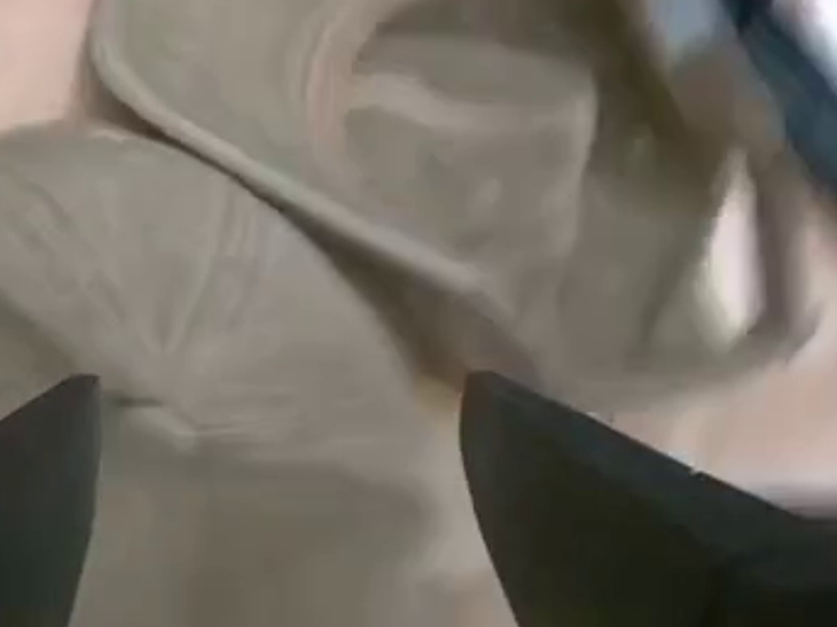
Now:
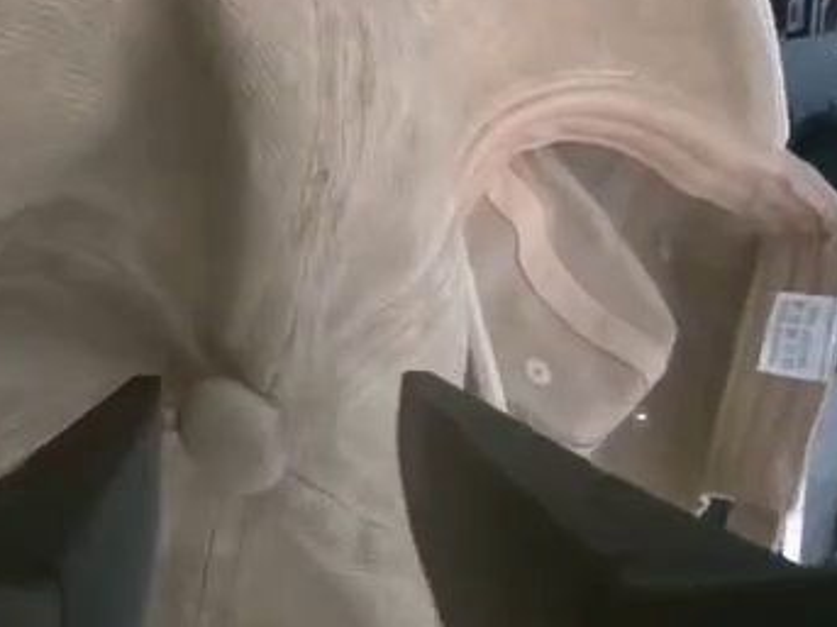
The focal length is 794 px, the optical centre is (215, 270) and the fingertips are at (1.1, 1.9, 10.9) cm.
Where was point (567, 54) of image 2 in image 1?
out of view
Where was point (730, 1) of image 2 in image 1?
out of view
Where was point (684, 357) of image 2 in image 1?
[622, 77]
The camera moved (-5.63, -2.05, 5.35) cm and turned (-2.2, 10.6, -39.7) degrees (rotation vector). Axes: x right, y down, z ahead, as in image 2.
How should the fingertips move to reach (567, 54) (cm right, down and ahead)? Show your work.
Same point in image 1: out of view, so can't triangulate
Depth ~ 24.7 cm
Right of the camera = (x - centre x) * depth / focal length = (567 - 215) * 24.7 / 794 = 11.0 cm
Down from the camera = (y - centre y) * depth / focal length = (54 - 270) * 24.7 / 794 = -6.7 cm
From the fingertips = (right, down, depth) - fingertips = (11.0, -6.7, 24.7) - (1.1, 1.9, 10.9) = (9.9, -8.6, 13.8) cm
Would the fingertips close on that exact spot? no
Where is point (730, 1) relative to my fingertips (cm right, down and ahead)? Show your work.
Same point in image 1: out of view, so can't triangulate
Depth ~ 24.2 cm
Right of the camera ~ 15.9 cm
Down from the camera ~ -8.3 cm
From the fingertips = (right, down, depth) - fingertips = (15.9, -8.3, 24.2) - (1.1, 1.9, 10.9) = (14.8, -10.2, 13.3) cm
Would the fingertips close on that exact spot? no
